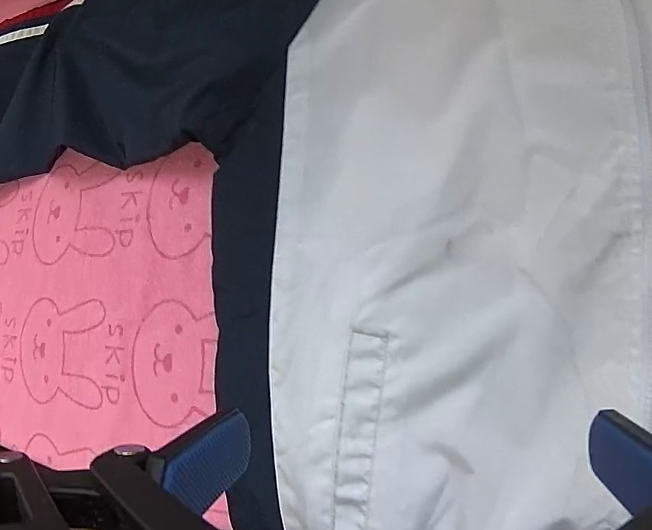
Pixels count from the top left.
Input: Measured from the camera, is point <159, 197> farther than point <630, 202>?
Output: Yep.
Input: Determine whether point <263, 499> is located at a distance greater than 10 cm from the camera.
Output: Yep.
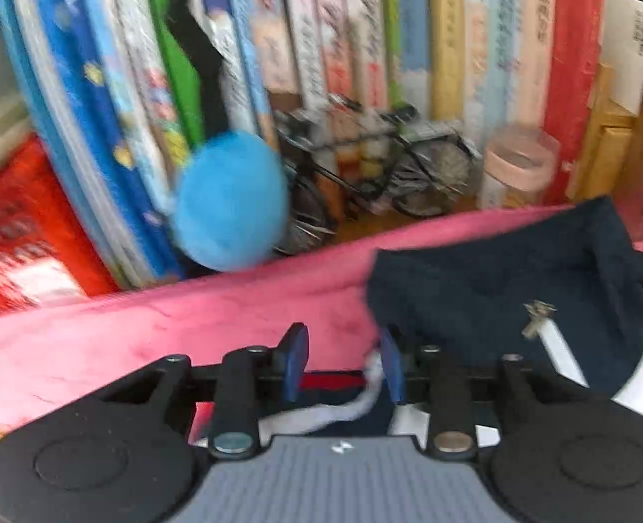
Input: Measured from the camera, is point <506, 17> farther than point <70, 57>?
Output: Yep.
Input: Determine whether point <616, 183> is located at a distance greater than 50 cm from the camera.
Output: Nope.
